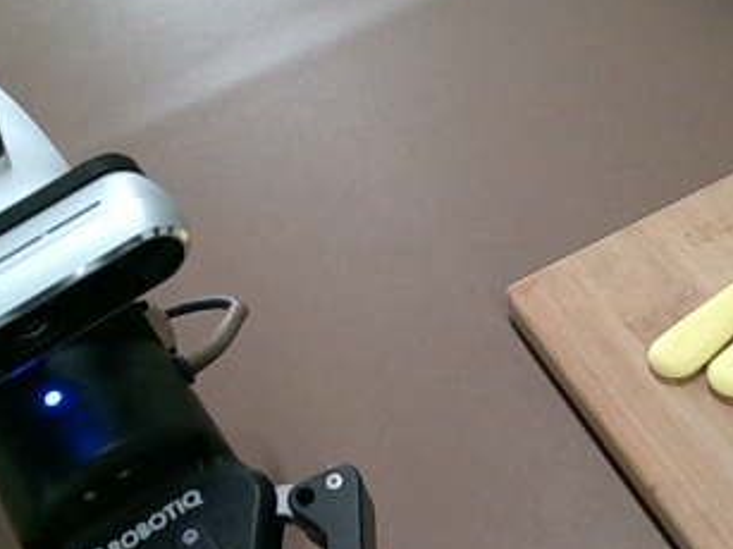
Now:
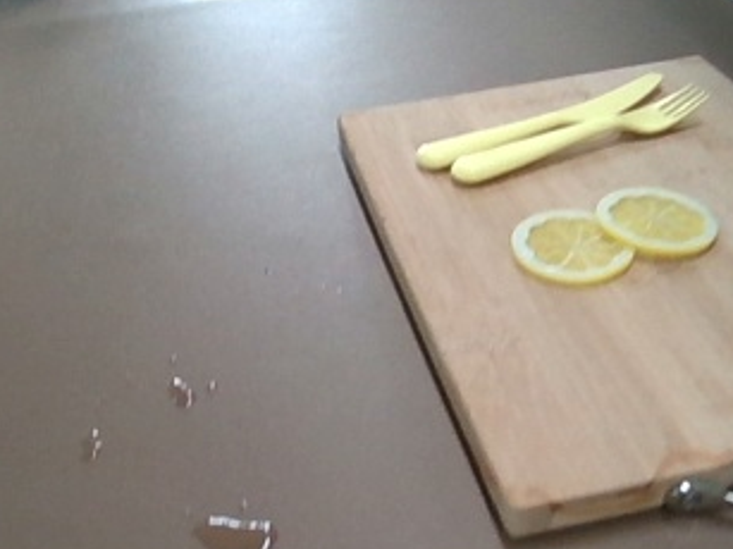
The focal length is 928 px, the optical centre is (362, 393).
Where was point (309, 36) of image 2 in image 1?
[389, 126]
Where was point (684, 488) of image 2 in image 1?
out of view
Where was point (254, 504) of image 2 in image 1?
out of view
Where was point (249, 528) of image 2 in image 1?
out of view
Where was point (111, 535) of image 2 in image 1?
out of view
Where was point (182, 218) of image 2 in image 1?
hidden
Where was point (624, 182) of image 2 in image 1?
out of view
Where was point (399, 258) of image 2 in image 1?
out of view
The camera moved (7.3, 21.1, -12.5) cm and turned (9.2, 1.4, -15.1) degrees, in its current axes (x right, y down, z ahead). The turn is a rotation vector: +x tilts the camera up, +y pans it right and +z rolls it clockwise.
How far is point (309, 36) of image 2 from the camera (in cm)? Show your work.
In image 1: (389, 126)
Lens distortion: small
With the camera's turn undone = (389, 126) rotated by (-9.2, -1.4, 15.1) degrees = (413, 293)
Parallax in y = 293 - 36 = 257 px
Pixels from centre = 293 - 393 = -100 px
Depth = (focal length * move down - pixels from centre * move ahead) / parallax = (928 * 21.1 - (-100) * (-12.5)) / 257 = (19580.8 - 1250) / 257 = 18330.8 / 257 = 71.3 cm
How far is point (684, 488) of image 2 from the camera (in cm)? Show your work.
In image 1: out of view, so can't triangulate
Estimated depth ~ 33.6 cm
